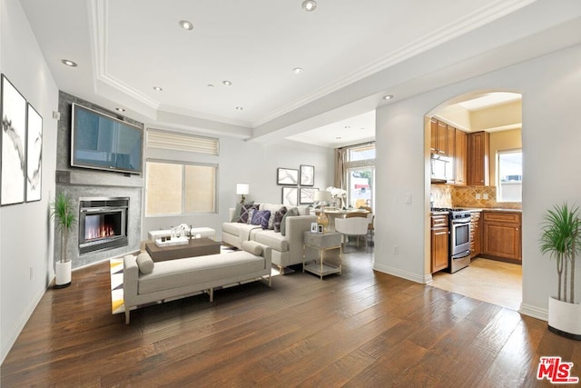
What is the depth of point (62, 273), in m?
3.30
